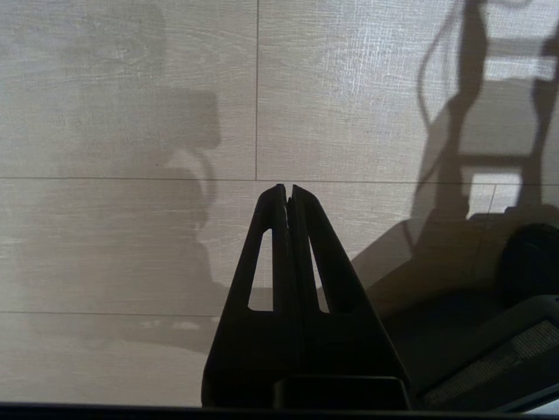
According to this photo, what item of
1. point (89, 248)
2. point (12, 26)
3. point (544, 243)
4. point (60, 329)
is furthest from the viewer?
point (60, 329)

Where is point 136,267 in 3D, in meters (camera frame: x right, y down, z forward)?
(-0.187, 0.075, 0.482)

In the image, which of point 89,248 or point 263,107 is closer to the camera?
point 263,107

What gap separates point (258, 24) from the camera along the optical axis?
38.3cm

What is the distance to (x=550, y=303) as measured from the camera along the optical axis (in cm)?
31.0

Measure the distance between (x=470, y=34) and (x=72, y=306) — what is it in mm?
581

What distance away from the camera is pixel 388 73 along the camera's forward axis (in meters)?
0.407

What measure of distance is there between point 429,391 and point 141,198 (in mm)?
358

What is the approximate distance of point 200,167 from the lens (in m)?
0.436

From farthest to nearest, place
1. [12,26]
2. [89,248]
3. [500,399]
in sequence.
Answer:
[89,248] → [12,26] → [500,399]

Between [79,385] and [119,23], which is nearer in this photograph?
[119,23]

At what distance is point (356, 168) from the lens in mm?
446

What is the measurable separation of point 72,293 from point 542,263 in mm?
572

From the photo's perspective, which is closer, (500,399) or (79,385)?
(500,399)

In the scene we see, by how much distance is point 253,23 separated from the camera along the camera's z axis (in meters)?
0.382

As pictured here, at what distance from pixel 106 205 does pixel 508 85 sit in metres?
0.472

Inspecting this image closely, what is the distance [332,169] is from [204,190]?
0.152 metres

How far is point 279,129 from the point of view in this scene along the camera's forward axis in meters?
0.424

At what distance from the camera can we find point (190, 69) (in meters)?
0.395

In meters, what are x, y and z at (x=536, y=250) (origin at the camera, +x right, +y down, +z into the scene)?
(0.285, 0.045, 0.437)

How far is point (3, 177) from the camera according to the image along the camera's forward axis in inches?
16.91

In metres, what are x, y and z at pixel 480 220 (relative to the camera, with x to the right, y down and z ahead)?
(0.246, 0.012, 0.479)

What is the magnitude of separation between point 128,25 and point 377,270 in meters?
0.406
